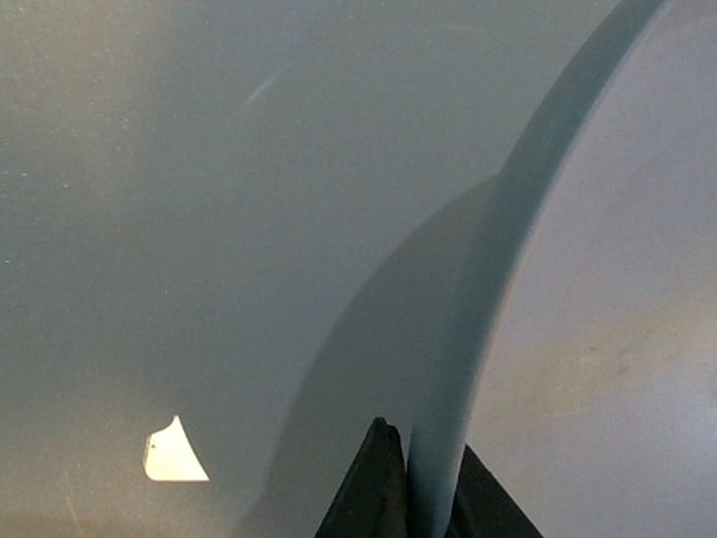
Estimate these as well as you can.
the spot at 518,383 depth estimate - 12.3cm
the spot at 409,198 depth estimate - 15.1cm
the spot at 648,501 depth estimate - 15.1cm
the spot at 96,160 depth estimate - 12.3cm
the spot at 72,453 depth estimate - 12.4cm
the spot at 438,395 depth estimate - 8.3cm
